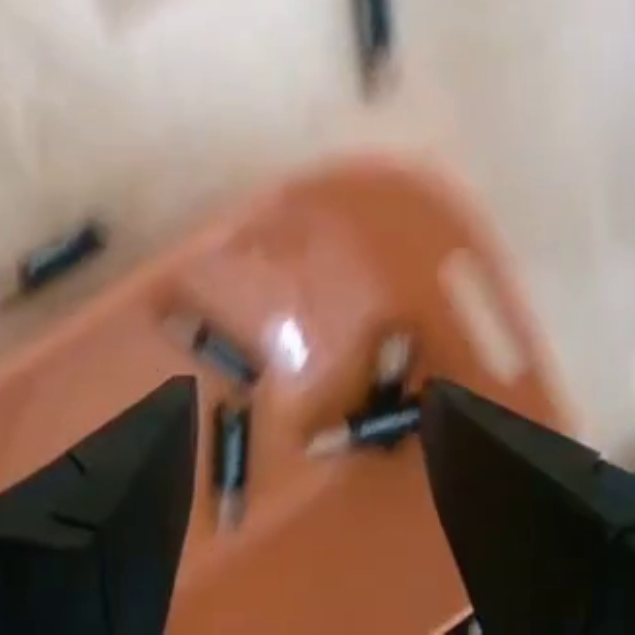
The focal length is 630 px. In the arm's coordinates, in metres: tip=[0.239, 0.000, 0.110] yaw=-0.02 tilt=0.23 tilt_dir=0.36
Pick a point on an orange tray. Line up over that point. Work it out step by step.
Orange tray: pixel (318, 268)
Spot straight below the gripper: (214, 255)
Offset right in the picture: about 0.039 m
Offset up in the picture: about -0.007 m
Picture right, in the arm's axes = (cos(yaw), sin(yaw)) = (cos(-0.02), sin(-0.02)) = (1.000, -0.020)
Picture up, in the arm's axes = (-sin(yaw), cos(yaw)) = (0.020, 1.000)
Move = offset right * picture right + offset up * picture up = 0.039 * (1.000, -0.020) + (-0.007) * (0.020, 1.000) = (0.039, -0.008) m
New position = tip + move = (0.239, 0.000) + (0.039, -0.008) = (0.278, -0.008) m
Distance to move = sqrt(0.039^2 + (-0.008)^2) = 0.040 m
Lined up already (within 0.02 m)? 0.040 >= 0.02, so no
